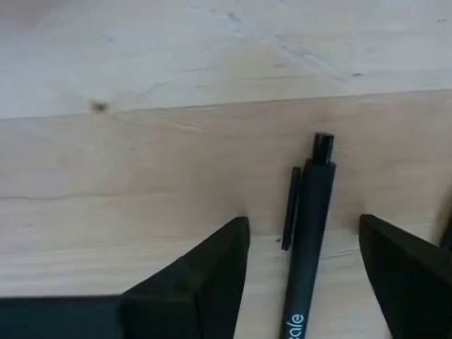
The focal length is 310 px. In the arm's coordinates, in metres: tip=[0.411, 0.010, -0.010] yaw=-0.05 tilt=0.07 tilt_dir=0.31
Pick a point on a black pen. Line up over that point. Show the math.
Black pen: pixel (312, 185)
Spot straight below the gripper: (299, 225)
Gap right in the picture ~ 0.001 m
Gap up in the picture ~ 0.019 m
Picture right, in the arm's axes = (cos(yaw), sin(yaw)) = (cos(-0.05), sin(-0.05)) = (0.999, -0.050)
Picture up, in the arm's axes = (-sin(yaw), cos(yaw)) = (0.050, 0.999)
Move = gap right * picture right + gap up * picture up = 0.001 * (0.999, -0.050) + 0.019 * (0.050, 0.999) = (0.002, 0.019) m
New position = tip + move = (0.411, 0.010) + (0.002, 0.019) = (0.413, 0.029) m
Length of the move = sqrt(0.002**2 + 0.019**2) = 0.019 m
Already lined up (within 0.02 m)? 0.019 < 0.02, so yes
